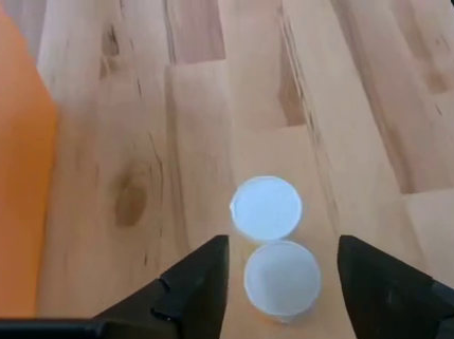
Input: need width of the white cap near x=267, y=205
Output: ~27 millimetres.
Input: depth from camera for the white cap near x=267, y=205
Output: ~128 millimetres.
